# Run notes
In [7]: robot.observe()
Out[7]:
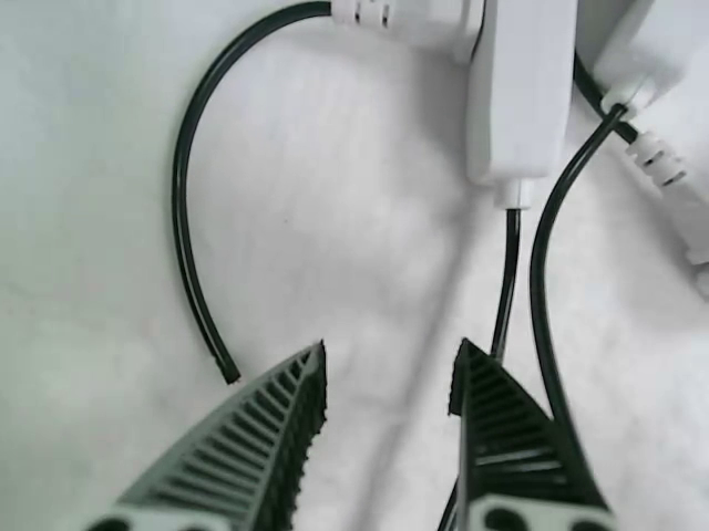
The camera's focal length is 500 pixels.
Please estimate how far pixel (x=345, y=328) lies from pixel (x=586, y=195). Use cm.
8.2

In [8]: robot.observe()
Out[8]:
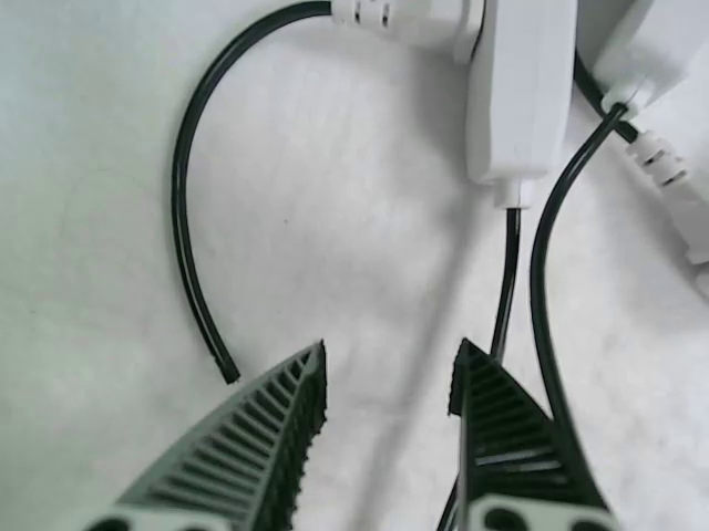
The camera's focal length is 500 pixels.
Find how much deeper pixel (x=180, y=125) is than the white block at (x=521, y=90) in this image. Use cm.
3.7

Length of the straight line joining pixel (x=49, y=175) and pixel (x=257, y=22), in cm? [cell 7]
7.9

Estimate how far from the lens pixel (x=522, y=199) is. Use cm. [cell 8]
12.7

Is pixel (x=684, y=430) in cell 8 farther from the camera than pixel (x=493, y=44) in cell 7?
yes

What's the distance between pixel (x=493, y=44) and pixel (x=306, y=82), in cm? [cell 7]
5.5

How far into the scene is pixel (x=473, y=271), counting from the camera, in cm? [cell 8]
15.2

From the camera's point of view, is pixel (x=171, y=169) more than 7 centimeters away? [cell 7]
yes

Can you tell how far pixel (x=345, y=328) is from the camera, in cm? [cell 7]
15.4

